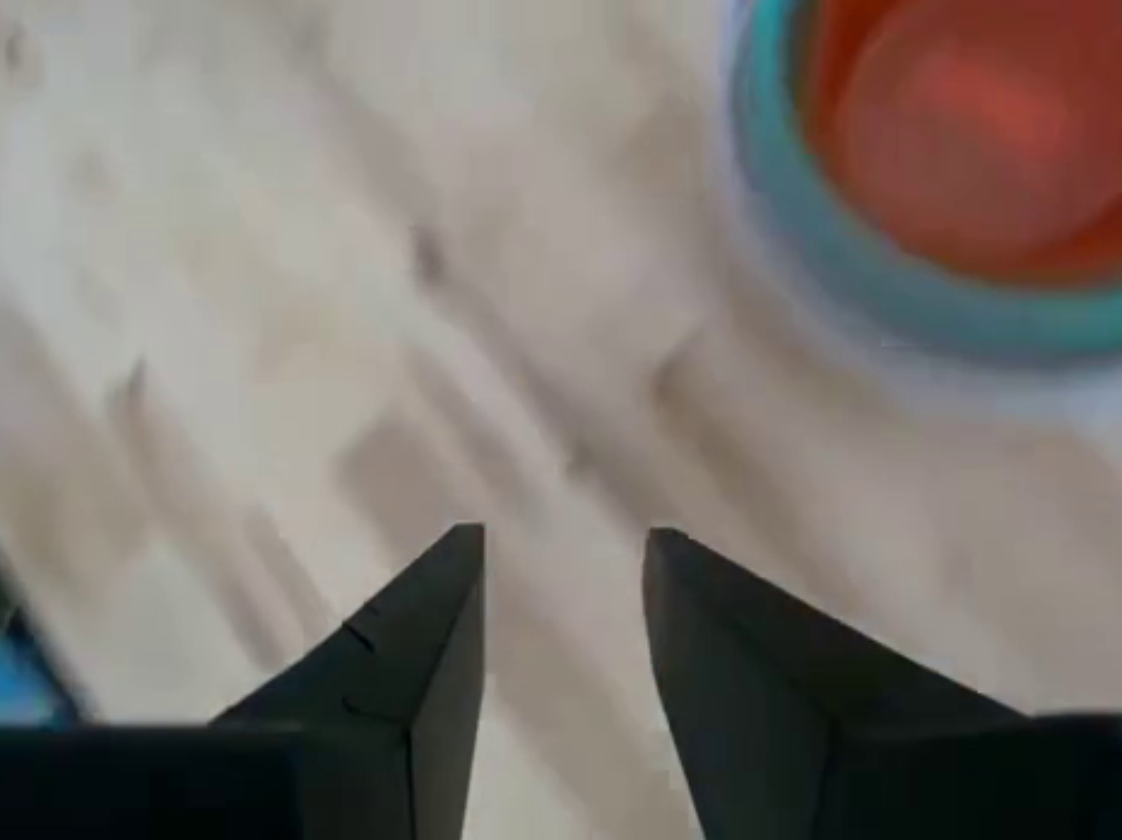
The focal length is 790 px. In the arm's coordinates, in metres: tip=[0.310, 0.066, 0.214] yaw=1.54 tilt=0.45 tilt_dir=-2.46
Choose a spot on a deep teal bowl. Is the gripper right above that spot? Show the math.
Deep teal bowl: pixel (1002, 323)
Going straight down, the gripper lands at: (678, 461)
Error right in the image ≈ 0.090 m
Error up in the image ≈ 0.045 m
Image right, in the arm's axes = (cos(yaw), sin(yaw)) = (cos(1.54), sin(1.54)) = (0.031, 1.000)
Image up, in the arm's axes = (-sin(yaw), cos(yaw)) = (-1.000, 0.031)
Move = error right × image right + error up × image up = 0.090 × (0.031, 1.000) + 0.045 × (-1.000, 0.031) = (-0.042, 0.091) m
Target = tip + move = (0.310, 0.066) + (-0.042, 0.091) = (0.268, 0.157) m
Distance to move = √((-0.042)² + 0.091²) = 0.100 m
Lined up (within 0.02 m)? 0.100 ≥ 0.02, so no
